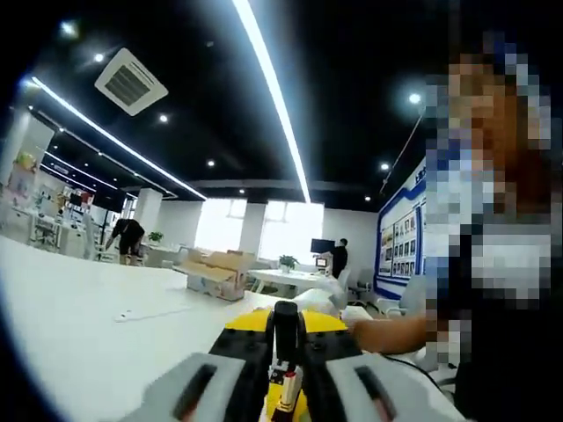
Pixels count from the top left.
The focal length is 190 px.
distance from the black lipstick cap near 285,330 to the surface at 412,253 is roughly 3.07 metres
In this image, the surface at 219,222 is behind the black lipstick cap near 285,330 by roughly 5.39 metres.
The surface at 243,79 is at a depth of 1.69 metres.
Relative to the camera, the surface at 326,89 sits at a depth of 1.77 metres.
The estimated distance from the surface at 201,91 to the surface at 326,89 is 1.63 metres.
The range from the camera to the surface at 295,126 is 2.54 metres.
